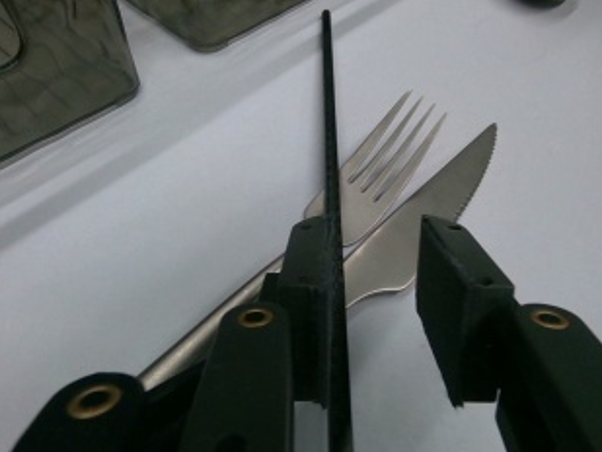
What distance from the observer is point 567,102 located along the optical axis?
19.5 cm

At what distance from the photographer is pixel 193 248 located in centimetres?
14.3

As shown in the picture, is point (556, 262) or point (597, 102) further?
point (597, 102)

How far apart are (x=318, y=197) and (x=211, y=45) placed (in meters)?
0.093

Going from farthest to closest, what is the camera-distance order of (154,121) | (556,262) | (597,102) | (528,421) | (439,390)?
(597,102), (154,121), (556,262), (439,390), (528,421)

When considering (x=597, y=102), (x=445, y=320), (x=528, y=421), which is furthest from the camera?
(x=597, y=102)

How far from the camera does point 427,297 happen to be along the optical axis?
3.70 inches

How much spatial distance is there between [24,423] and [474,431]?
11.8 centimetres

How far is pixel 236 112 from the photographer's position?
18.0 cm

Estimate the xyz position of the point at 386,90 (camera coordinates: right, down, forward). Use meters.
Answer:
(0.040, -0.062, 0.192)

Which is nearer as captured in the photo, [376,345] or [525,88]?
[376,345]

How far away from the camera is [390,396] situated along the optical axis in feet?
0.387

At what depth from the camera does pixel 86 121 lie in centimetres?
17.0

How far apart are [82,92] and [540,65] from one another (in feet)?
0.701

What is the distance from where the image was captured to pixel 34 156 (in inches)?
6.35

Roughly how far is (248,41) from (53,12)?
8.9 centimetres

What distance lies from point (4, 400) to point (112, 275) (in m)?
0.040

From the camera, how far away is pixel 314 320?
77mm

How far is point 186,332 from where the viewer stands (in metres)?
0.127

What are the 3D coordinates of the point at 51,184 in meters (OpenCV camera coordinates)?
(-0.087, -0.015, 0.155)

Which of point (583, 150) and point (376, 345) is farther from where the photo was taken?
point (583, 150)

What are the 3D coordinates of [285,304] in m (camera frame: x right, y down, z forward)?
(-0.003, 0.014, 0.077)

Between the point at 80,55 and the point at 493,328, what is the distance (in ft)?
0.510
